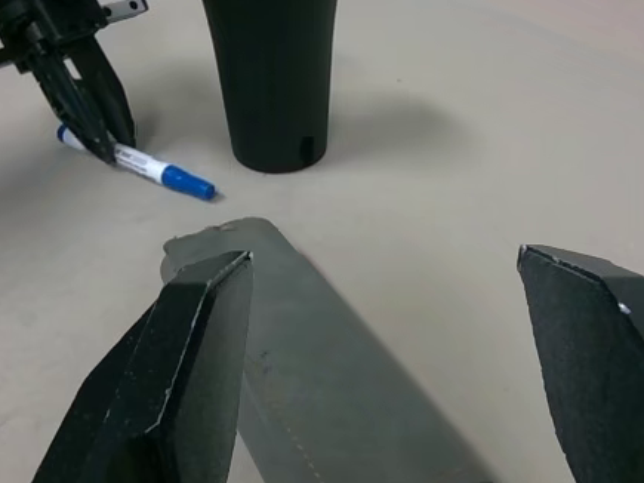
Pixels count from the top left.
pixel column 363, row 473 camera distance ... 16.7 centimeters
pixel column 168, row 261 range from camera ... 24.4 centimeters
pixel column 277, row 399 range from camera ... 18.6 centimeters
camera range to pixel column 440, row 131 ... 37.8 centimeters
